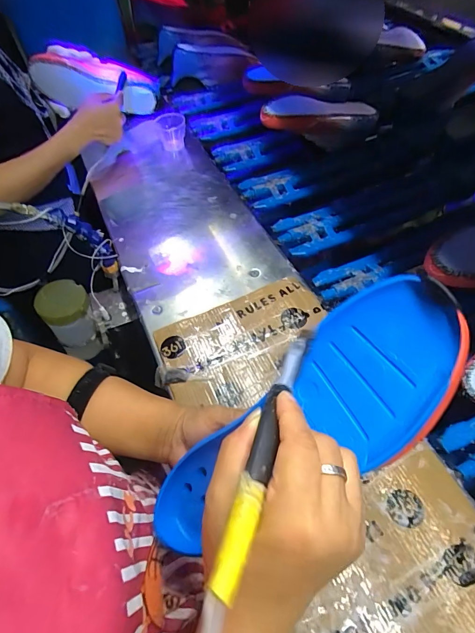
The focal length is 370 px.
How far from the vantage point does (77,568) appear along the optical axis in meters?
0.189

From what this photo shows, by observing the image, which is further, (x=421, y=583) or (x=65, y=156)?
(x=65, y=156)

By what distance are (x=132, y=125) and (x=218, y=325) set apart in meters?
0.596

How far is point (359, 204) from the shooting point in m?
0.714

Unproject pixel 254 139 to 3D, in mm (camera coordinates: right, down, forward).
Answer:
(36, -390, 827)

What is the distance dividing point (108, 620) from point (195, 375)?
0.283 metres

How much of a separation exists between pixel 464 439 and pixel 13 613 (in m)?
0.462

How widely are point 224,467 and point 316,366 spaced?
118 mm

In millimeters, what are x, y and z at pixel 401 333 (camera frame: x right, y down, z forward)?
(110, 12, 249)

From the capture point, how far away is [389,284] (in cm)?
24.8

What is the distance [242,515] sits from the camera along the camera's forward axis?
15.9 cm

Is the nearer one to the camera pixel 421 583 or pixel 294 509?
pixel 294 509

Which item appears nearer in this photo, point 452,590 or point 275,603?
point 275,603

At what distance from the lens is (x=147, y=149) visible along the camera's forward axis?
2.701 feet

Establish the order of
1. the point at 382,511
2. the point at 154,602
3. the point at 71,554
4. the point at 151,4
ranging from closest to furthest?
the point at 71,554, the point at 154,602, the point at 382,511, the point at 151,4

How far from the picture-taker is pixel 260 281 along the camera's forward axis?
54.8 cm

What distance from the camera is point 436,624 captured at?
0.303 metres

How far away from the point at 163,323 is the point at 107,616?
0.356 m

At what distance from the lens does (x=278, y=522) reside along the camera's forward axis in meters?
0.157

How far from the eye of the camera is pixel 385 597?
31.5 cm

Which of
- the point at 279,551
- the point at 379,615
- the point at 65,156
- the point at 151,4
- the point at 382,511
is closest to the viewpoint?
the point at 279,551

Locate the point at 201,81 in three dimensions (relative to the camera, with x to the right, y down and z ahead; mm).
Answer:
(-94, -606, 970)

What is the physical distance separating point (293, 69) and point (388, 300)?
2.840 ft
